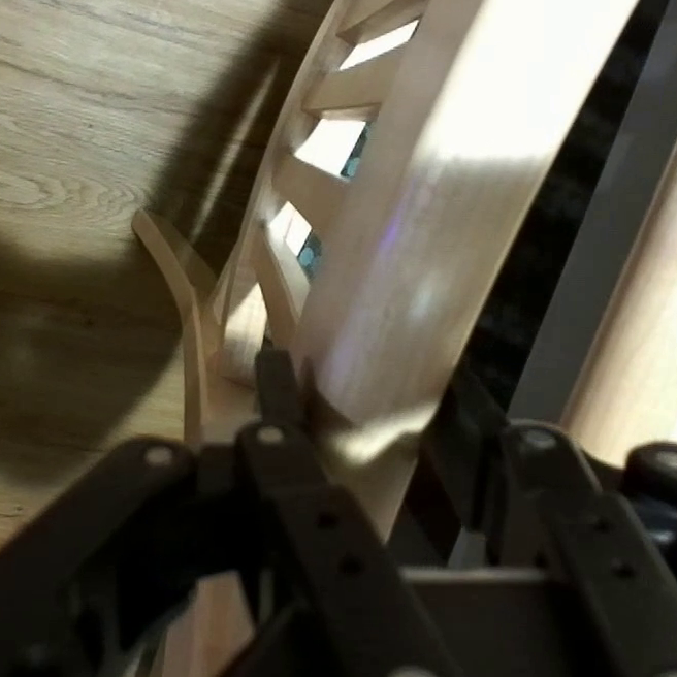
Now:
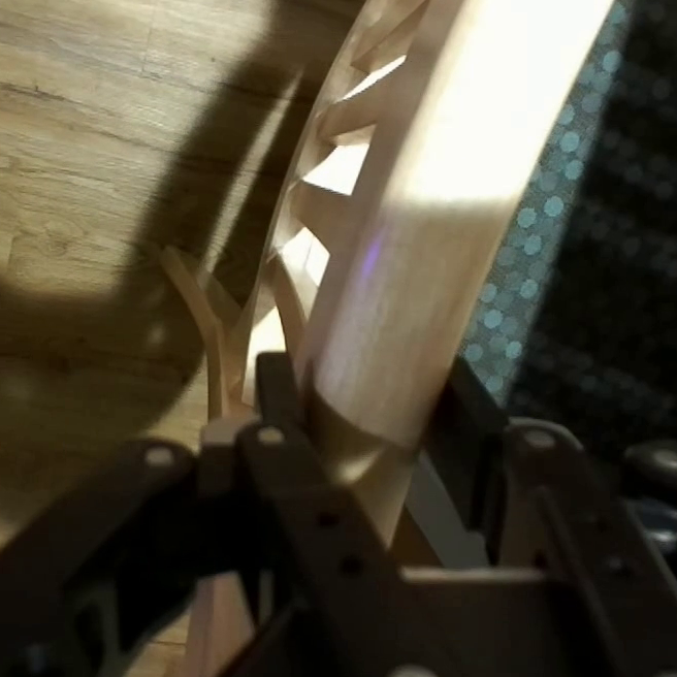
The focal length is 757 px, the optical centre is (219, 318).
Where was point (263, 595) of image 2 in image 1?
on the gripper
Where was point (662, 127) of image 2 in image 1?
hidden
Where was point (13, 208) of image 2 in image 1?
out of view
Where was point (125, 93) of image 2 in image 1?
[23, 19]
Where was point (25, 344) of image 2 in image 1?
out of view
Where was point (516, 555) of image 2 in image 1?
on the gripper
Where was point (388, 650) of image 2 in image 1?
on the gripper
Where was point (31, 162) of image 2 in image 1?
out of view
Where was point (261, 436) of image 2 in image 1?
on the gripper
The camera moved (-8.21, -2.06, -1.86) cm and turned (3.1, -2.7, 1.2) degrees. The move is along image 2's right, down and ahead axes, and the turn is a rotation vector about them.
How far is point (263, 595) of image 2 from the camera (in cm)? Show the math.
In image 1: it moves with the camera, so can't triangulate
Depth by eye ≈ 10.9 cm
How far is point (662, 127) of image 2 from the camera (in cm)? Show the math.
In image 1: hidden, so can't triangulate
Depth by eye ≈ 56.9 cm
